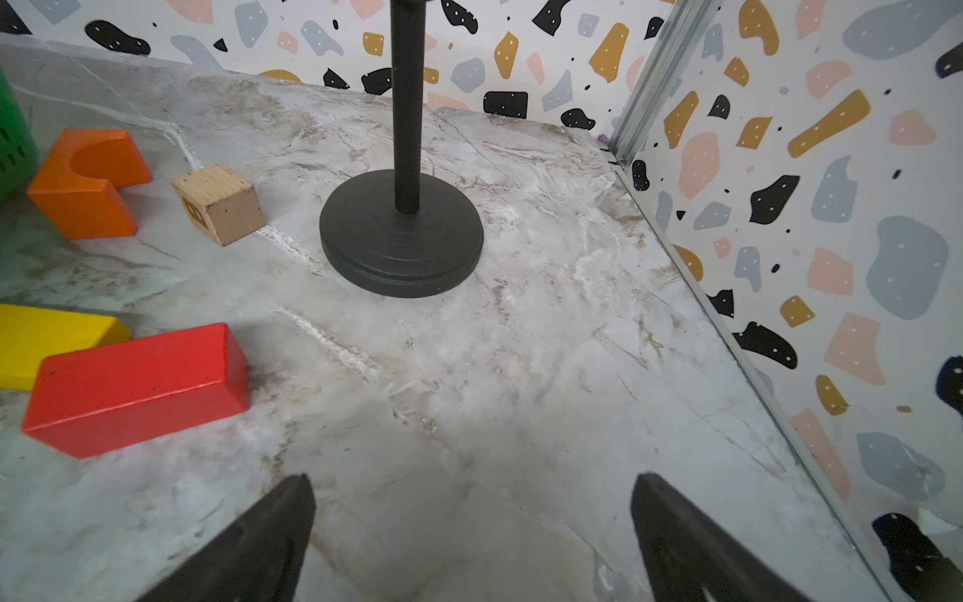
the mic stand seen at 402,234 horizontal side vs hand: left
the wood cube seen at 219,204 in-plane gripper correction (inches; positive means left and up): +5.8, +1.9
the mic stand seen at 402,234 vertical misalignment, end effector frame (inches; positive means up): +1.1
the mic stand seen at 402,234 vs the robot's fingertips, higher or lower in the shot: higher
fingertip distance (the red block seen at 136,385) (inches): 5.2
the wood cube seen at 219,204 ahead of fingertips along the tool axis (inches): 5.1
